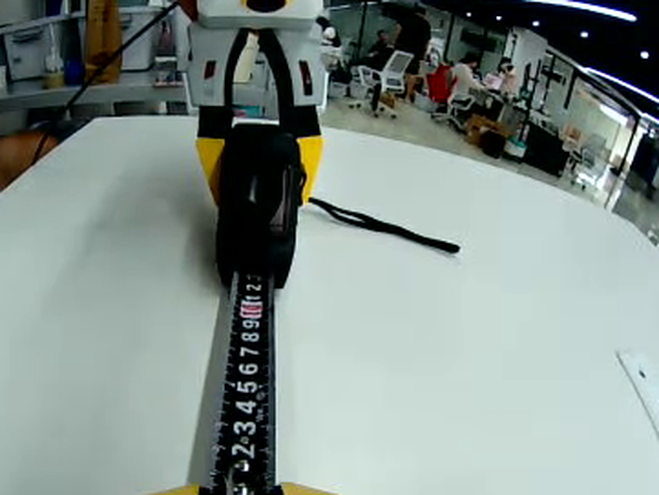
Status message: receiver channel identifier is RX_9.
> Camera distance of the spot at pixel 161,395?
Roughly 15.3cm.
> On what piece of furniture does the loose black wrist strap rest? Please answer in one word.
Table
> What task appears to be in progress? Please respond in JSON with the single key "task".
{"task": "extending a tape measure"}
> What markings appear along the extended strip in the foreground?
White numbers and graduation lines
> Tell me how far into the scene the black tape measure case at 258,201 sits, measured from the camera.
Roughly 19.4cm.
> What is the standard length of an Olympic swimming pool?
50 metres
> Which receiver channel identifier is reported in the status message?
The reported receiver channel identifier is RX_9.
